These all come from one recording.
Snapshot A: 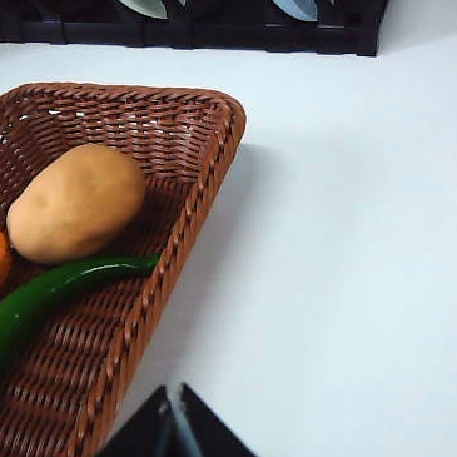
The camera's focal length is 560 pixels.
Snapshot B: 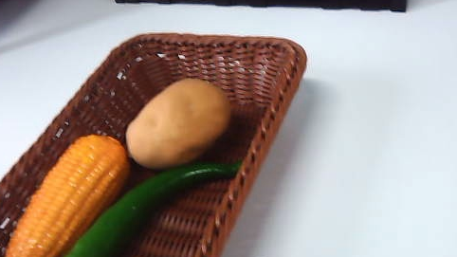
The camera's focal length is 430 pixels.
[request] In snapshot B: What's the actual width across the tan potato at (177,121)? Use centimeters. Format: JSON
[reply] {"answer_cm": 5.9}
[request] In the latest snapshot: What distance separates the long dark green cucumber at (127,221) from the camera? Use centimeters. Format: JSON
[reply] {"answer_cm": 31.6}
